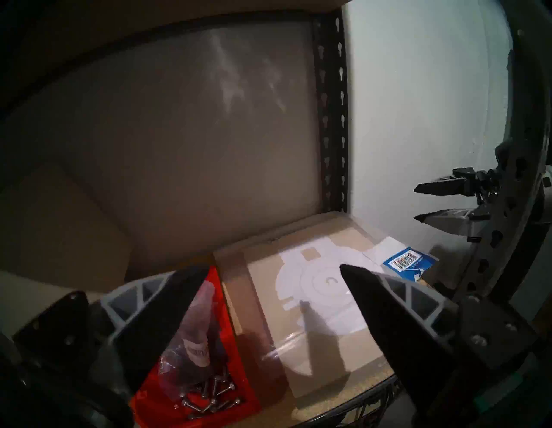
[request] What's the as-the-crow-flies distance from the spot at [187, 55] to the spot at [278, 98]?
[a] 42.5cm [b] 25.2cm [c] 15.0cm [d] 71.7cm
[reply] [c]
[request] please estimate depth for the spot at [286, 178]
[a] 9.6cm [b] 40.5cm [c] 83.3cm [d] 19.7cm
[reply] [b]
[request] Between the spot at [306, 188] and the spot at [187, 55], which is at greater depth?
[a] the spot at [187, 55] [b] the spot at [306, 188]
[reply] [b]
[request] What distance separates the spot at [286, 117] from the spot at [87, 250]?
[a] 16.2cm [b] 34.7cm
[reply] [b]
[request] Estimate the distance between the camera and the spot at [215, 207].
[a] 133.3cm [b] 38.1cm [c] 57.8cm [d] 87.8cm
[reply] [b]
